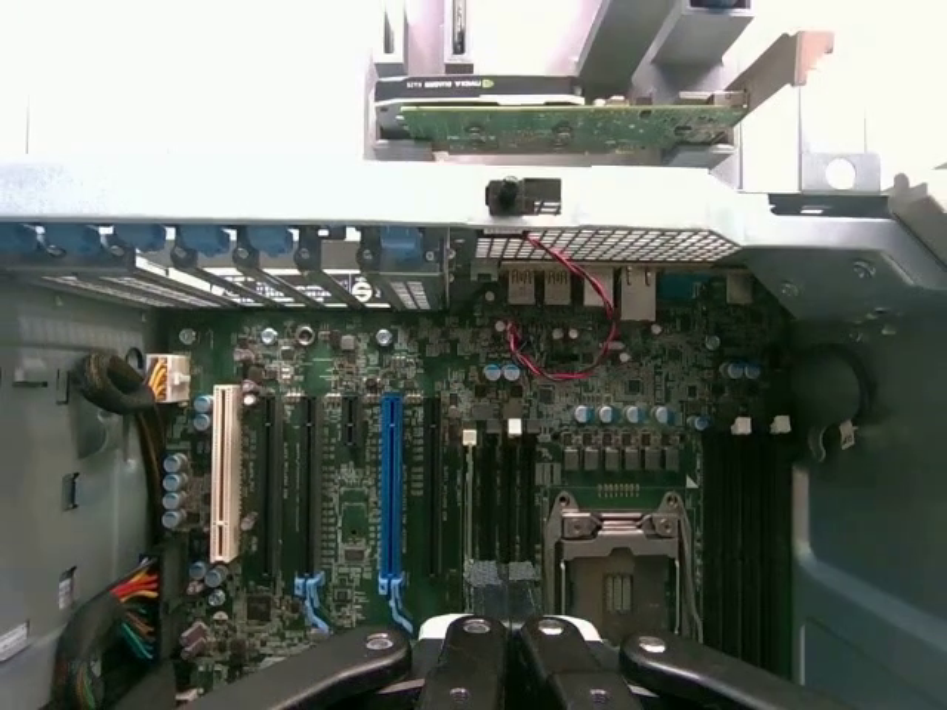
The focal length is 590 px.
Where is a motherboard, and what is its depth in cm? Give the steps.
Location: (373, 469)
Edge pixels: (166, 502), (702, 464)
Size in pixels = sqrt((702 - 166)^2 + (502 - 464)^2) = 537 px
Physical size: about 27.1 cm
Distance from the camera = focal length * physical size / size in pixels = 590 * 27.1 / 537 = 29.8 cm
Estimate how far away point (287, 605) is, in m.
0.293
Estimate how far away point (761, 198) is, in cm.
16.9
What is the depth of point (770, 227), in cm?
16.9
